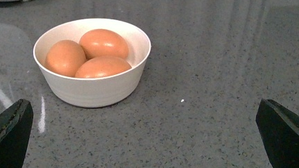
fingertip plane to the bowl near [92, 91]: 11.4 cm
the bowl near [92, 91] L/R: Left
